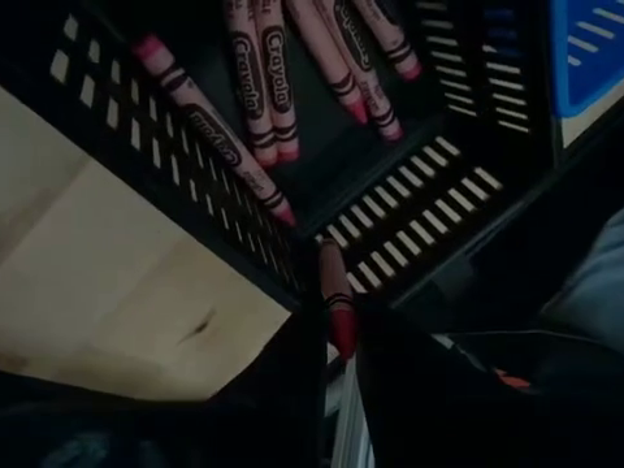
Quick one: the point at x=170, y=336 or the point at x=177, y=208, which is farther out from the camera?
the point at x=170, y=336
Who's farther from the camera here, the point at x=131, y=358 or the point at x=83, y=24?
the point at x=131, y=358
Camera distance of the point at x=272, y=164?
approximately 15.9 centimetres
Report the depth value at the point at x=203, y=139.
approximately 14.2 centimetres
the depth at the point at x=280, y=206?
approximately 17.2 centimetres
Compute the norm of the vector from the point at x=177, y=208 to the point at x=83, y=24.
approximately 5.4 centimetres
